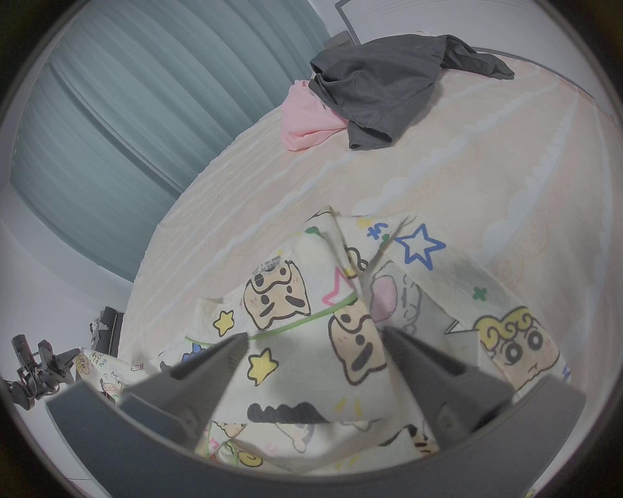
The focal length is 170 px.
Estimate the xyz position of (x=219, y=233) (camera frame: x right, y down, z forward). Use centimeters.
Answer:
(-13.7, -2.3, 23.3)

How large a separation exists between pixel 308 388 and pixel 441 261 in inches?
3.81

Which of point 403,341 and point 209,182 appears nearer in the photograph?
point 403,341

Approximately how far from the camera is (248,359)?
0.098m

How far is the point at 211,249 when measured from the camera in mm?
223

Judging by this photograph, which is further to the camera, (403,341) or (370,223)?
(370,223)

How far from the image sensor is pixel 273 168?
254mm

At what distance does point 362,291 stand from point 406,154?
13.1cm

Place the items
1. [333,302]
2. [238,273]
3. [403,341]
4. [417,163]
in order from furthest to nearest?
1. [238,273]
2. [417,163]
3. [333,302]
4. [403,341]

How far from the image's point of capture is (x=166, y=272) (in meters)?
0.314

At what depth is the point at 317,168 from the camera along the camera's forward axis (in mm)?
184

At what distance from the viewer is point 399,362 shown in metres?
0.063

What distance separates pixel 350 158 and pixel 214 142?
1.361 metres

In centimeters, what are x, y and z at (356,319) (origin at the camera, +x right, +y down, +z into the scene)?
(2.3, 3.5, 7.8)

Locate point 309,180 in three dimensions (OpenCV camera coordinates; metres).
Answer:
(-0.001, -0.076, 0.179)

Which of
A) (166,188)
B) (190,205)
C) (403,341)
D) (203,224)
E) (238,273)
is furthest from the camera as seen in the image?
(166,188)

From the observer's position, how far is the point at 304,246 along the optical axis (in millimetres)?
94

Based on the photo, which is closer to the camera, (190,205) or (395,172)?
(395,172)

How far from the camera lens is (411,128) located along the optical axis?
140 millimetres

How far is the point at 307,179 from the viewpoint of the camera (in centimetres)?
18.2

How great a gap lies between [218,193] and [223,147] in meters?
1.075

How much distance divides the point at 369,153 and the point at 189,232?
39.5cm

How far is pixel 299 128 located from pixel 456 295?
0.267 meters
